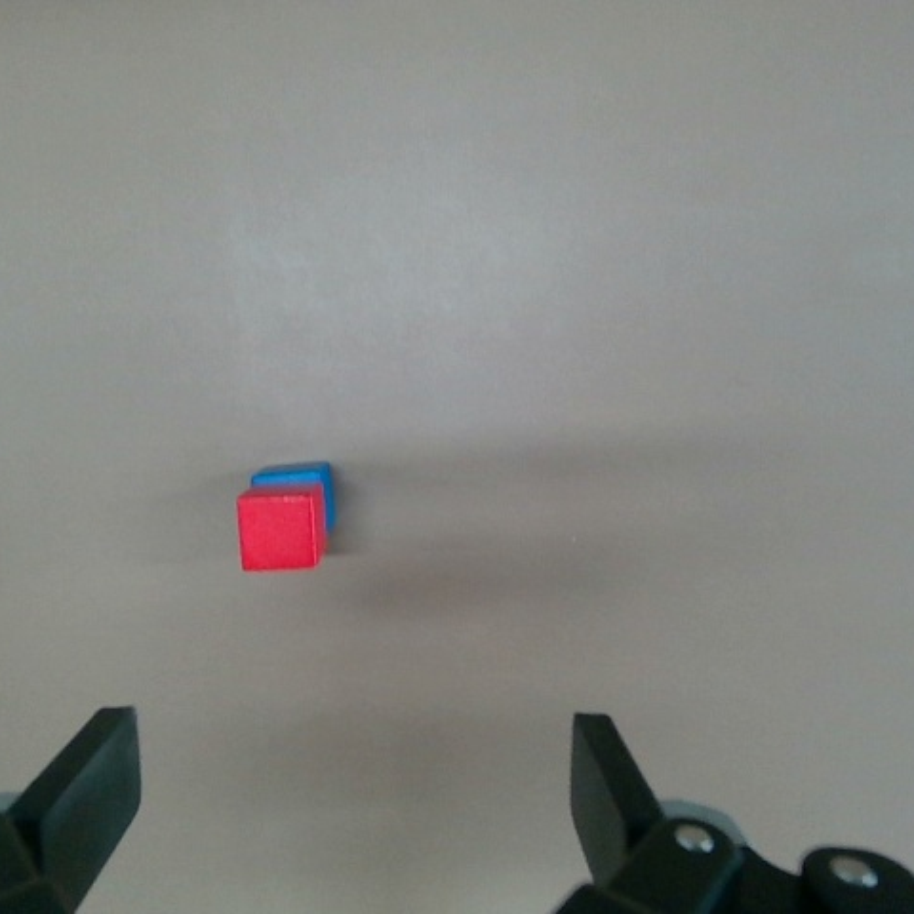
**Question:** Are you pointing at the blue block @ <288, 475> closely enough that the miss is under 40 mm? Yes or no?
**Answer:** no

**Question:** Are you pointing at the red block @ <280, 518> closely enough that the miss is under 35 mm? Yes or no?
**Answer:** no

**Question:** Report the distance the blue block @ <288, 475> lies ahead of the fingertips along the gripper's heading. Answer in mm.
**Answer:** 361 mm

